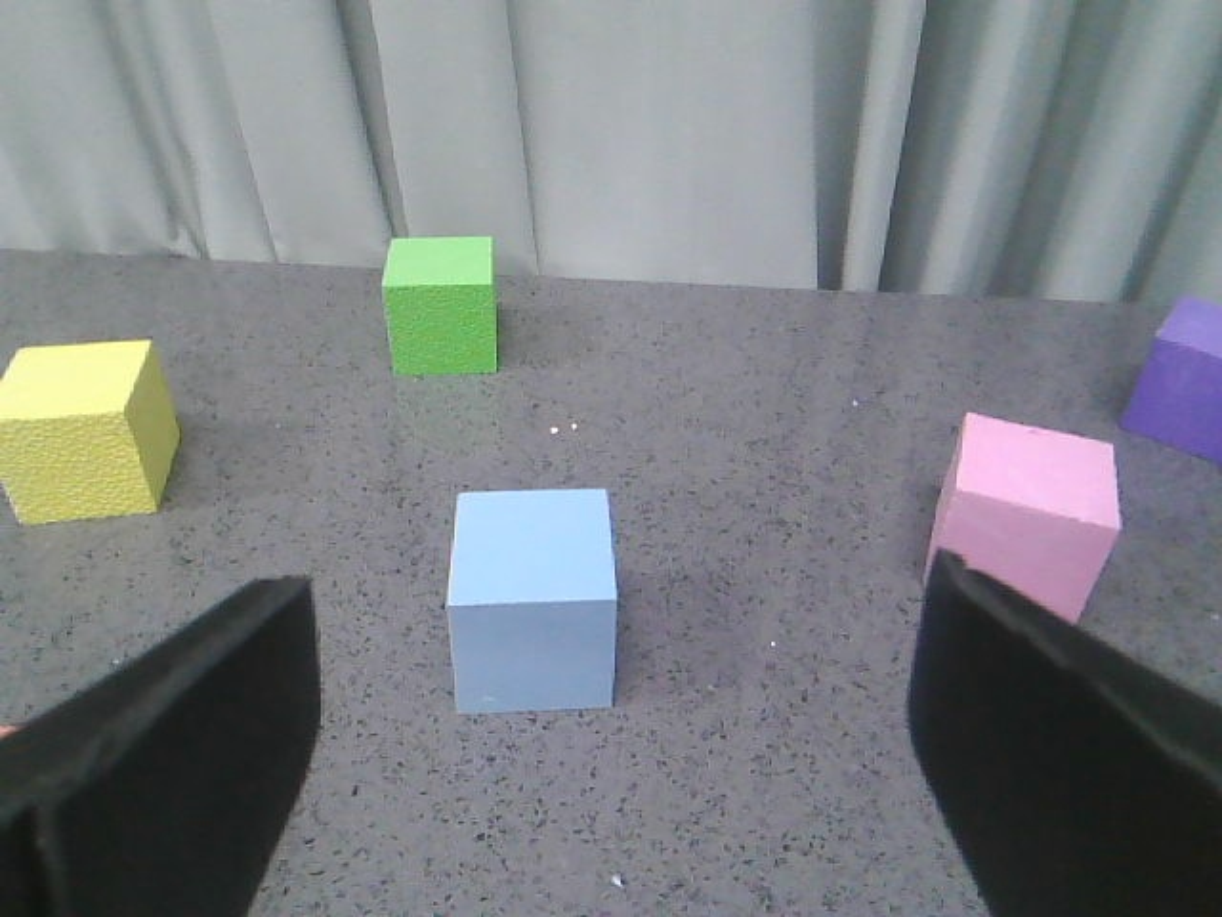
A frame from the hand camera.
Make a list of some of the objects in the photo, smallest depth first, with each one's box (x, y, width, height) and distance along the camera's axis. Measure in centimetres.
- light blue box: [447, 489, 170, 224], 32.8 cm
- pink box: [926, 413, 195, 210], 37.6 cm
- yellow box: [0, 340, 179, 183], 41.7 cm
- purple box: [1121, 298, 101, 166], 49.7 cm
- green box: [382, 237, 114, 137], 52.1 cm
- white curtain: [0, 0, 1222, 304], 63.2 cm

